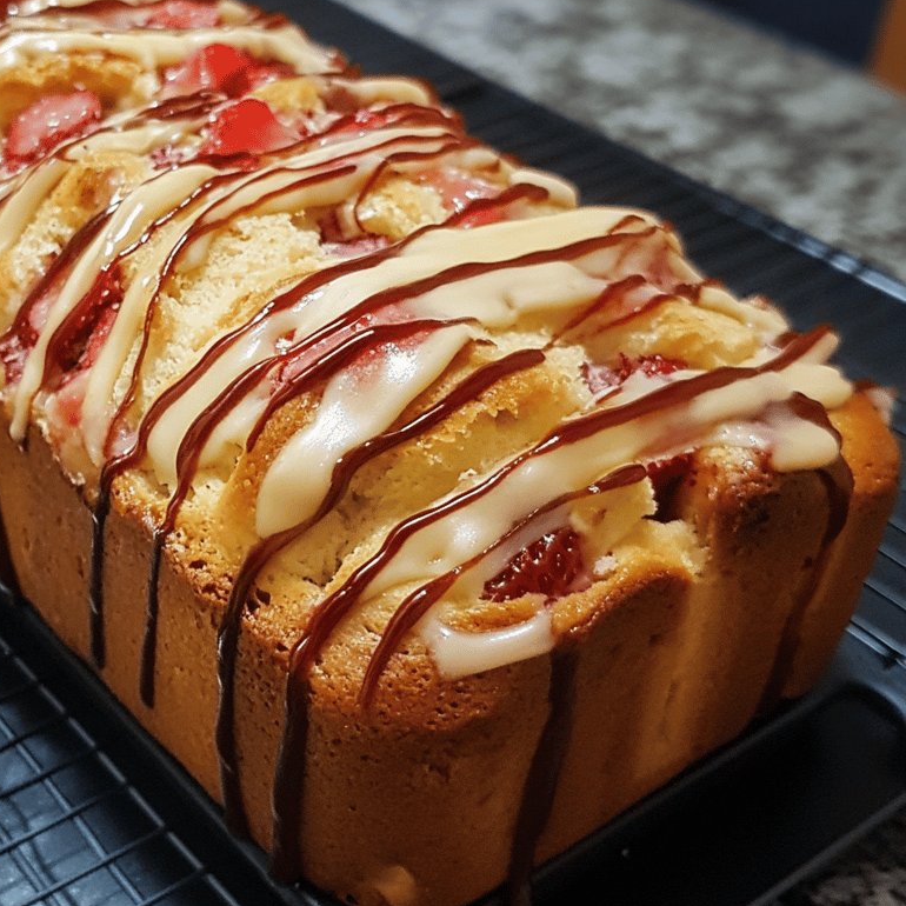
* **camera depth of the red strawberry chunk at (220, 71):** 40.4 cm
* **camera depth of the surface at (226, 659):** 31.8 cm
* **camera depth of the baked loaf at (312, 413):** 31.7 cm
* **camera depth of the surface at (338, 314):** 32.8 cm
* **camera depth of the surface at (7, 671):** 36.7 cm
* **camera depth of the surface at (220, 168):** 36.5 cm
